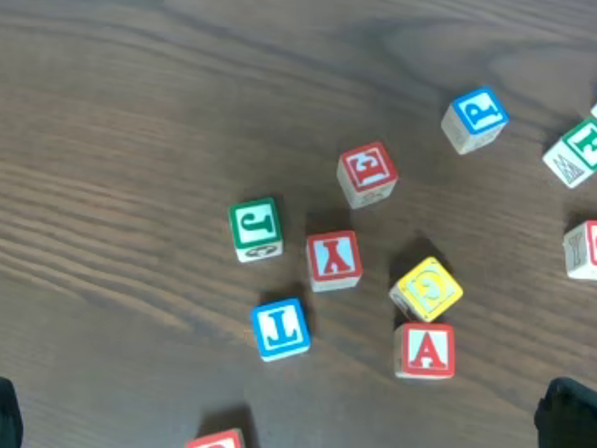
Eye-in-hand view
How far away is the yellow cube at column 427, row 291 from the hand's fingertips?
248 mm

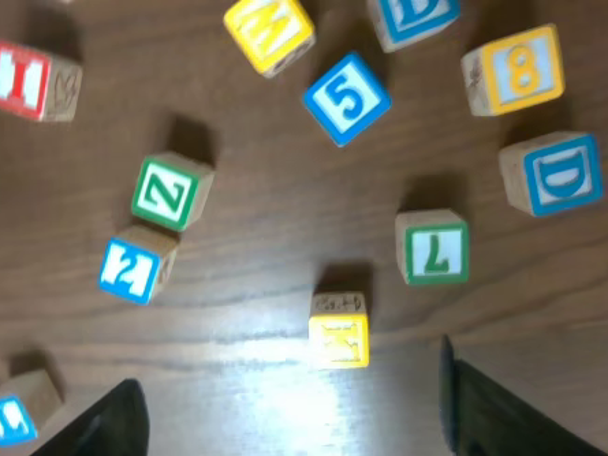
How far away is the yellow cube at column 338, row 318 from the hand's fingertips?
136 mm

